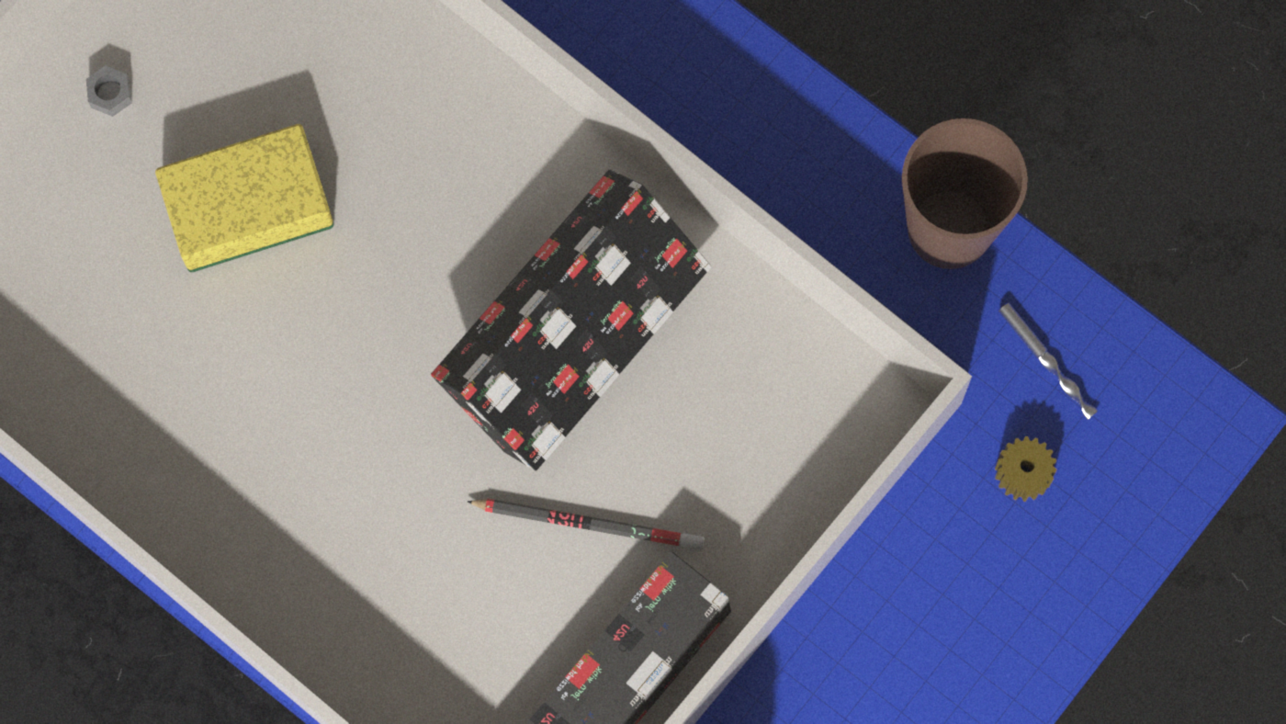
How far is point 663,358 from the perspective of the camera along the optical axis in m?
2.164

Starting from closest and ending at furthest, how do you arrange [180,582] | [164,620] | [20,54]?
[180,582], [20,54], [164,620]

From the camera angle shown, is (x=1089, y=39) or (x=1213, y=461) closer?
(x=1213, y=461)

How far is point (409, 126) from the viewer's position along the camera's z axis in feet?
7.214

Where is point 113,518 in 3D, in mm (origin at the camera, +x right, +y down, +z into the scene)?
(-322, 95, 2142)

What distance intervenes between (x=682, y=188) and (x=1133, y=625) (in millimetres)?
988

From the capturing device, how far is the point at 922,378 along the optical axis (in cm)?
213.9

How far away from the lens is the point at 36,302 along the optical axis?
2.174 m

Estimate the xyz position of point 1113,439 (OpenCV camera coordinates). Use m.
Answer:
(0.288, 0.047, 2.154)

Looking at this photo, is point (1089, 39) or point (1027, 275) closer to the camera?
point (1027, 275)

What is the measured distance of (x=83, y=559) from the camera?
9.954ft

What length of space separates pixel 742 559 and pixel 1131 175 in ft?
3.547

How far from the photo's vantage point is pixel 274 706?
9.856 ft

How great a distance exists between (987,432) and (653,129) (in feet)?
0.907

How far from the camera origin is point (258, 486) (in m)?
2.146

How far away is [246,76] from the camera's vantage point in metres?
2.207

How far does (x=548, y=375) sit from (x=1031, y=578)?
0.318 metres

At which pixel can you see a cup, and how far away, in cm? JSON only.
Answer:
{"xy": [961, 190], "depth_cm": 218.2}
